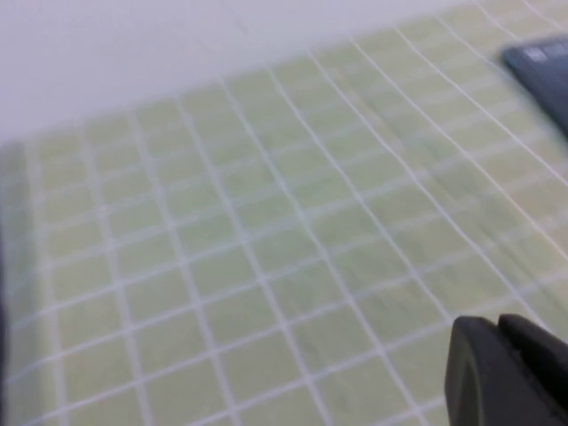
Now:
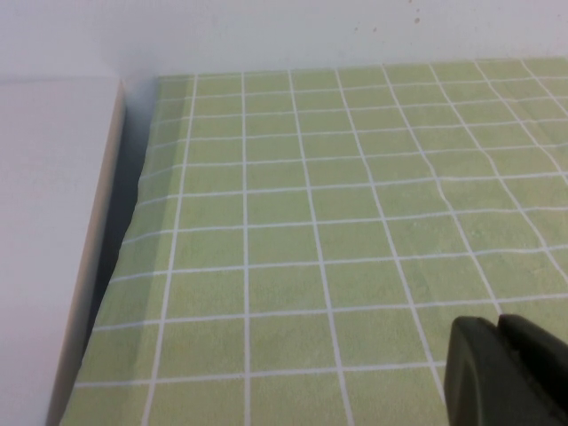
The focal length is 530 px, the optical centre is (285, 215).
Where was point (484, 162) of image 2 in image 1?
[340, 180]
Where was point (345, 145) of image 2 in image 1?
[204, 194]
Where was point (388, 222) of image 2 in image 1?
[263, 280]
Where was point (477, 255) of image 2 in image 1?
[351, 295]
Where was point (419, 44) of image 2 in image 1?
[253, 50]
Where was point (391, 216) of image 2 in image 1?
[265, 271]
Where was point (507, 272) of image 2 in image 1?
[381, 308]
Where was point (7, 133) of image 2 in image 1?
out of view
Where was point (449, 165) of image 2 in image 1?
[309, 192]
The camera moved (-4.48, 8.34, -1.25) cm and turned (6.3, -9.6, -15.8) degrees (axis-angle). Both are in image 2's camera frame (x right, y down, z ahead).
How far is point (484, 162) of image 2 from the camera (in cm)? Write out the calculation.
Same point in image 1: (340, 180)
Lens distortion: small
With the camera's turn undone = (340, 180) rotated by (-6.3, 9.6, 15.8) degrees = (431, 267)
Shift in y = 267 - 162 = 105 px
Pixels from centre = 267 - 215 = 52 px
Depth = (focal length * move down - pixels from centre * move ahead) / shift = (530 * 8.34 - 52 * (-1.25)) / 105 = (4420.2 - (-65)) / 105 = 4485.2 / 105 = 42.7 cm
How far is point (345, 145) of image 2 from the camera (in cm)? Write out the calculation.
Same point in image 1: (204, 194)
Lens distortion: small
With the camera's turn undone = (204, 194) rotated by (-6.3, 9.6, 15.8) degrees = (293, 243)
Shift in y = 243 - 145 = 98 px
Pixels from centre = 243 - 215 = 28 px
Depth = (focal length * move down - pixels from centre * move ahead) / shift = (530 * 8.34 - 28 * (-1.25)) / 98 = (4420.2 - (-35)) / 98 = 4455.2 / 98 = 45.5 cm
